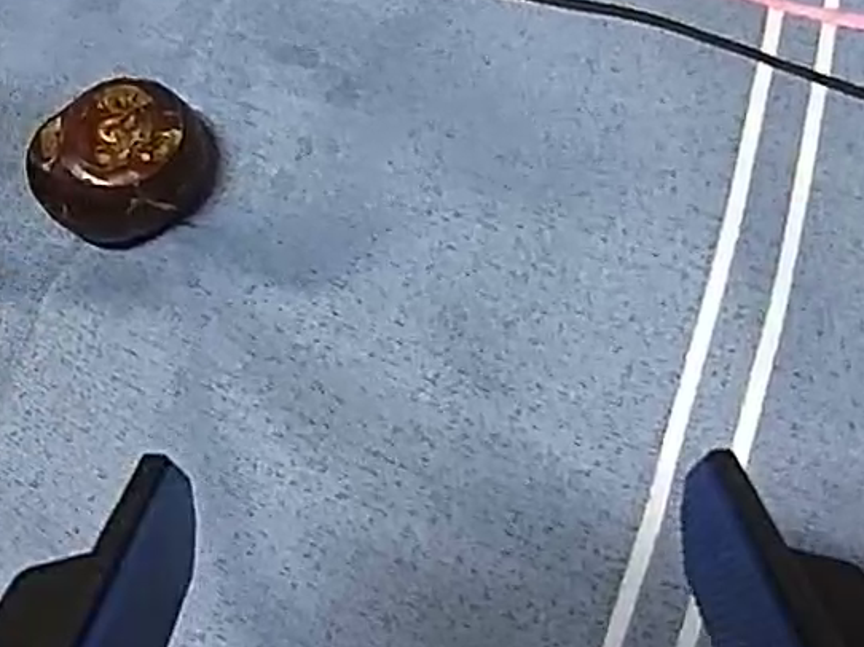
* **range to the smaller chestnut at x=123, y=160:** 217 mm
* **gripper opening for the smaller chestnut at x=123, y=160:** 42 mm
